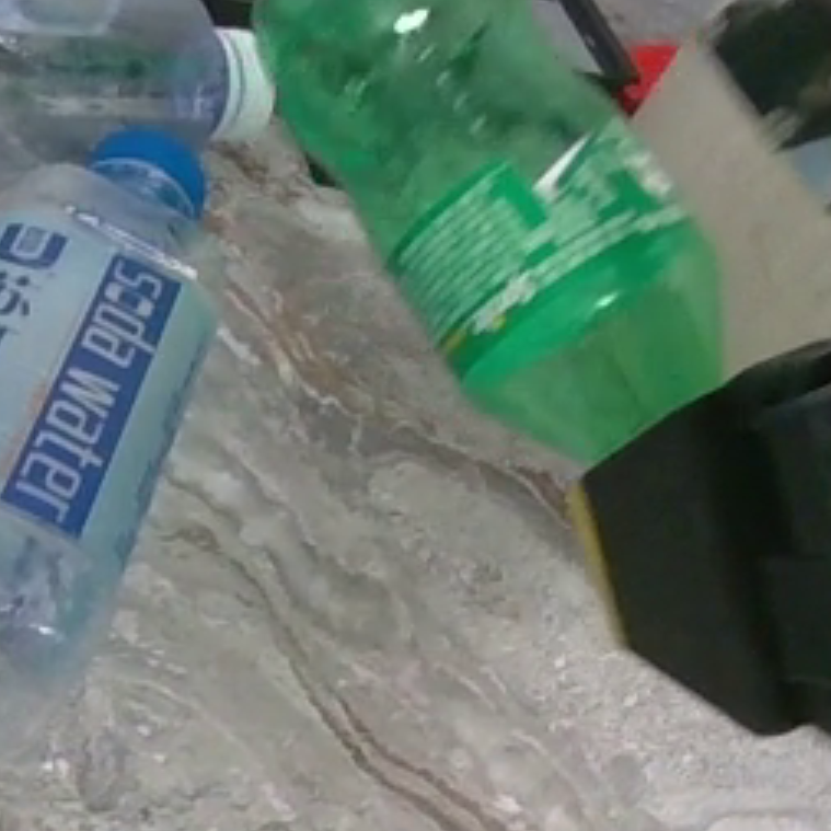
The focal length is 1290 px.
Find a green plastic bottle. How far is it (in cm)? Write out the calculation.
Position in the image: (497, 195)
Edge pixels: (375, 253), (606, 97)
Size in pixels = sqrt((606 - 375)^2 + (253 - 97)^2) = 279 px
True size ≈ 5.7 cm
Distance = focal length * true size / size in pixels = 1290 * 5.7 / 279 = 26.4 cm
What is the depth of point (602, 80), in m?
0.460
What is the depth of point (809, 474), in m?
0.181
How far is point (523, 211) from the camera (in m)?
0.258
